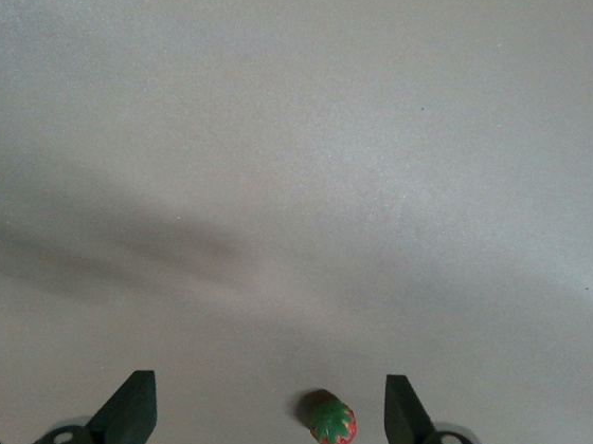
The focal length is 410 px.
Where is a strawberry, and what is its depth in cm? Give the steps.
Position in the image: (334, 424)
Endpoints: (316, 407), (351, 441)
Size in pixels = sqrt((351 - 316)**2 + (441 - 407)**2) = 49 px
Physical size ~ 3.0 cm
Depth = focal length * physical size / size in pixels = 410 * 3.0 / 49 = 25.1 cm
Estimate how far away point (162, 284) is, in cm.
23.3
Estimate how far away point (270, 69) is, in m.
0.21
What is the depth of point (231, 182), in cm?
22.5
